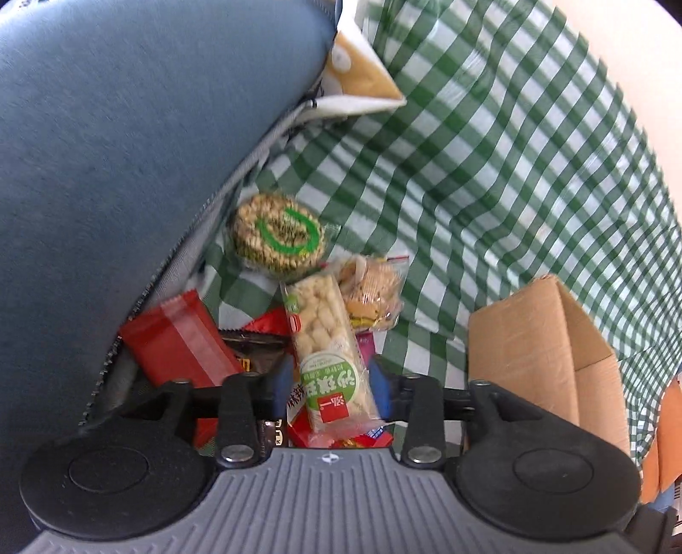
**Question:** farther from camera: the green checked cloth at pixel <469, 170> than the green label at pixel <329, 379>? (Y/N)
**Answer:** Y

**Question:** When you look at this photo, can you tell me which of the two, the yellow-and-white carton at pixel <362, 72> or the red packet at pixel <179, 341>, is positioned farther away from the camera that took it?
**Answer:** the yellow-and-white carton

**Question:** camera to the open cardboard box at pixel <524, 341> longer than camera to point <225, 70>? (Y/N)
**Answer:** Y

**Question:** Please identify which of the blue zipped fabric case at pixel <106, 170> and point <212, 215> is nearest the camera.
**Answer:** the blue zipped fabric case at pixel <106, 170>

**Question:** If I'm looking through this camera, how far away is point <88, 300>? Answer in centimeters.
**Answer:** 9.2cm

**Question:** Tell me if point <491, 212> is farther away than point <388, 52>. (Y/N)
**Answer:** Y

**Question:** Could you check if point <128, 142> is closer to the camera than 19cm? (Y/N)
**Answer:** Y

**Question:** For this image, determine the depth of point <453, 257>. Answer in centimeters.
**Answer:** 43.4cm

